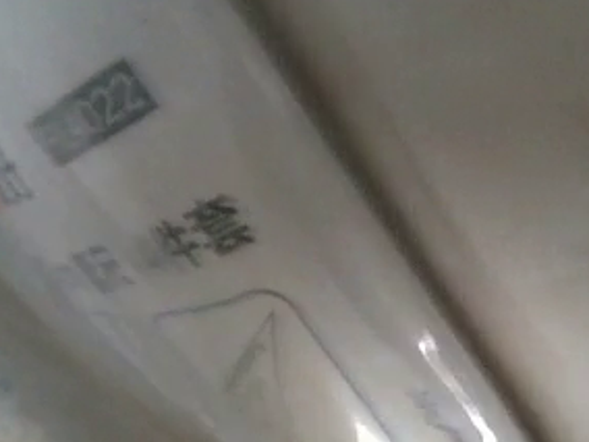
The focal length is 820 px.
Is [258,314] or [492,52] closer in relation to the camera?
[492,52]

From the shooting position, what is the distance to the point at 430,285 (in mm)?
78

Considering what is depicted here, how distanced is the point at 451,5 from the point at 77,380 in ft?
0.433

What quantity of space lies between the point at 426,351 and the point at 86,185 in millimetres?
42

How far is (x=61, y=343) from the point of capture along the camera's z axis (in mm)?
159

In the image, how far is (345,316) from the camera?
8.6 cm

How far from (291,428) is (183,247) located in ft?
0.089

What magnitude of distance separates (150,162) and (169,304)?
0.065 feet

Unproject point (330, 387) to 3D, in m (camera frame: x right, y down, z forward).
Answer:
(0.004, 0.019, 0.094)

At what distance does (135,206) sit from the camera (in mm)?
93

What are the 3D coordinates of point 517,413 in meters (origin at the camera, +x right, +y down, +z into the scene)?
(0.024, 0.021, 0.084)

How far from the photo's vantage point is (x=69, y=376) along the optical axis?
17.0cm

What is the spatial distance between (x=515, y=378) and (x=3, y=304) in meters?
0.115

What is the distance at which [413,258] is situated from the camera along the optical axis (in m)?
0.078

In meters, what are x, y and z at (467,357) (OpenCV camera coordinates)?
(0.018, 0.014, 0.082)

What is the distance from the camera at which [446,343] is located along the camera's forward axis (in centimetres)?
8.2

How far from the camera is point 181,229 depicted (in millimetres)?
91

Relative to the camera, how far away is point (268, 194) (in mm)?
82
